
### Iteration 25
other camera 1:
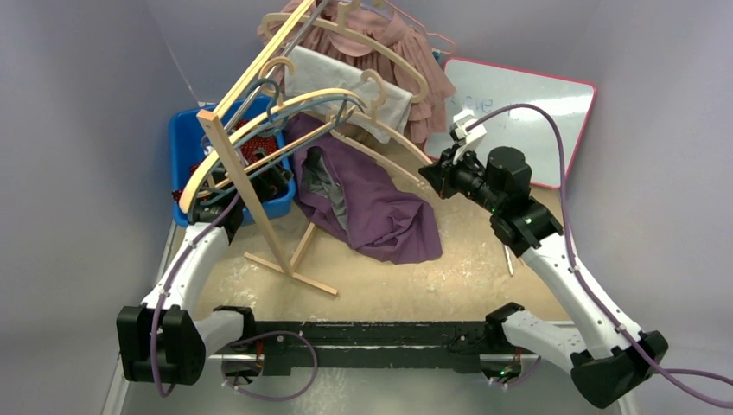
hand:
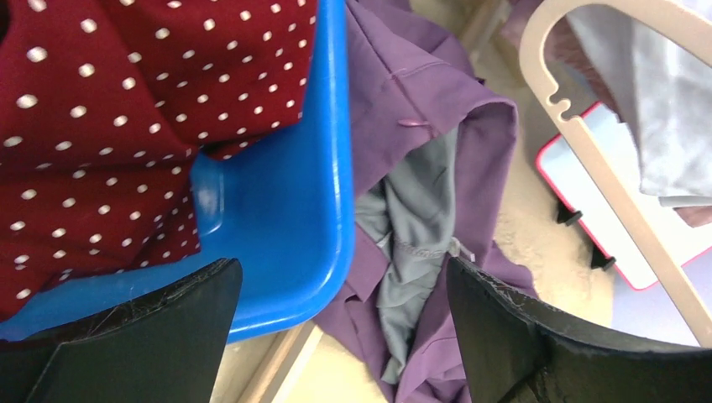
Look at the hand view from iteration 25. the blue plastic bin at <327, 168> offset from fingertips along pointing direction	5.9cm

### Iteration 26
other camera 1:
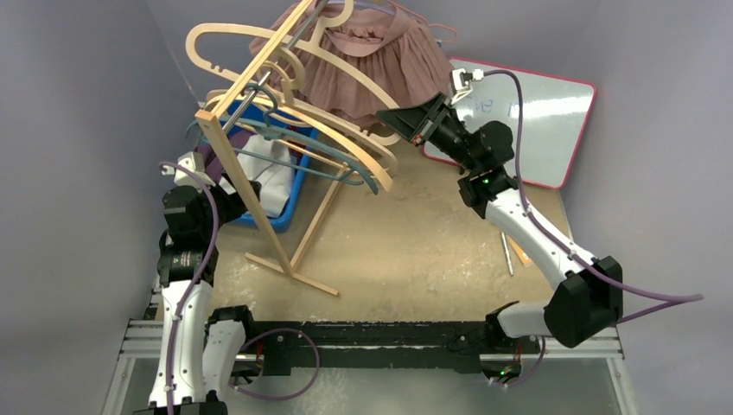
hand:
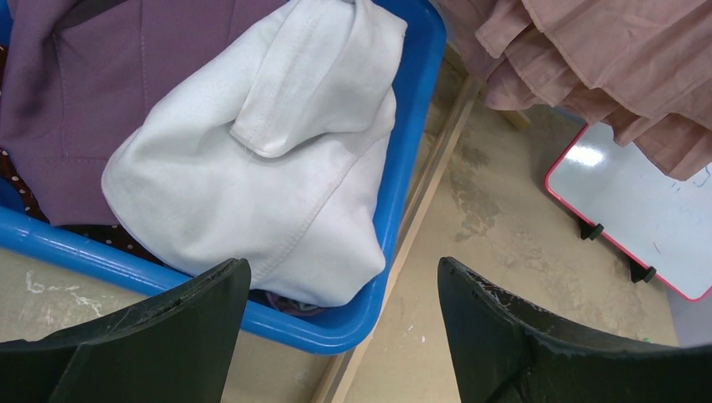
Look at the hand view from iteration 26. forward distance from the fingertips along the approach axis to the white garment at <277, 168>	9.9cm
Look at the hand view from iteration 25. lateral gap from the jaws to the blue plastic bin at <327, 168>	Left 1.0cm
